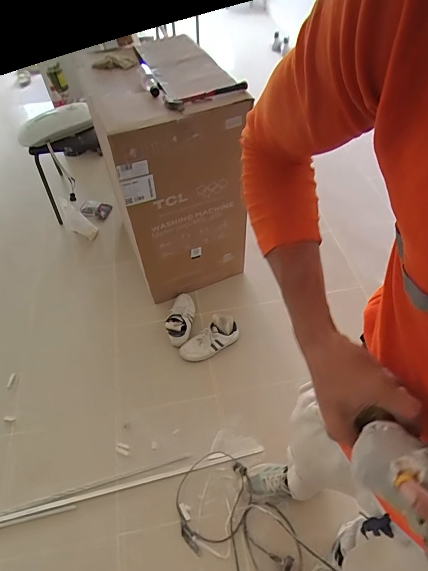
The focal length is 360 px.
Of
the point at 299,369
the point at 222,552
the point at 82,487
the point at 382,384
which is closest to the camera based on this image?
the point at 382,384

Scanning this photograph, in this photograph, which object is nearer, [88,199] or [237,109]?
[237,109]

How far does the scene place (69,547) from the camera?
119.8 cm

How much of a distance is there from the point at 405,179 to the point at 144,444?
1421mm

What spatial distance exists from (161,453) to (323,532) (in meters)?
0.627

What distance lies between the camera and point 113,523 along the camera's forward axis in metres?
1.242

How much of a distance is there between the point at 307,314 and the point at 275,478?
3.576 ft

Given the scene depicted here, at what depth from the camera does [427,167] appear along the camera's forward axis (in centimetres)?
20.9

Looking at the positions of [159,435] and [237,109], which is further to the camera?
[159,435]

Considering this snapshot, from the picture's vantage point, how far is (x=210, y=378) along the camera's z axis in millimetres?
1579

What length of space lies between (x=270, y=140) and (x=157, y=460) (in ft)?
4.302

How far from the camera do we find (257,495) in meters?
1.240

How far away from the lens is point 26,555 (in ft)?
3.909

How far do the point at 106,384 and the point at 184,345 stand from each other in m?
0.474

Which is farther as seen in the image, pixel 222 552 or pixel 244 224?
pixel 244 224

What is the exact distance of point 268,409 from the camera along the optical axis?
4.884ft

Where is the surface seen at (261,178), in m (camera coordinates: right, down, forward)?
(0.055, -0.122, 0.412)

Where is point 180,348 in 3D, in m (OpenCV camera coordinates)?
(-0.154, 0.285, 1.642)

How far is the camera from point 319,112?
29.4cm

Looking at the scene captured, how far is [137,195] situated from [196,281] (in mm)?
656

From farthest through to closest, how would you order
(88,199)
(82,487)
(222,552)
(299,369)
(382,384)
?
1. (88,199)
2. (299,369)
3. (82,487)
4. (222,552)
5. (382,384)

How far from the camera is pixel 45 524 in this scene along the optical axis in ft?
4.081

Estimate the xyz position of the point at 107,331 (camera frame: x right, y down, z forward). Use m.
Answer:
(-0.562, 0.240, 1.897)
